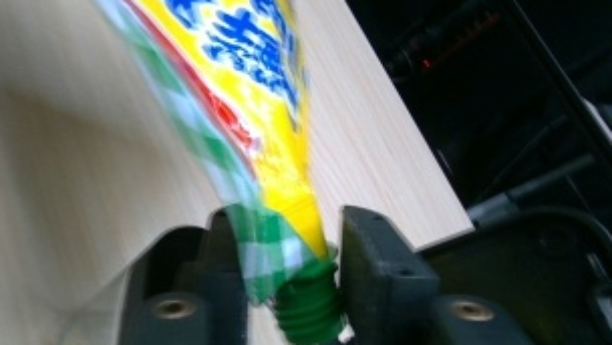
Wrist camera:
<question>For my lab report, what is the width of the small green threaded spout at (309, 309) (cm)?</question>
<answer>Best guess: 1.5 cm.</answer>
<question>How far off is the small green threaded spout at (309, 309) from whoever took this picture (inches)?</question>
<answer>Around 3.6 in.</answer>
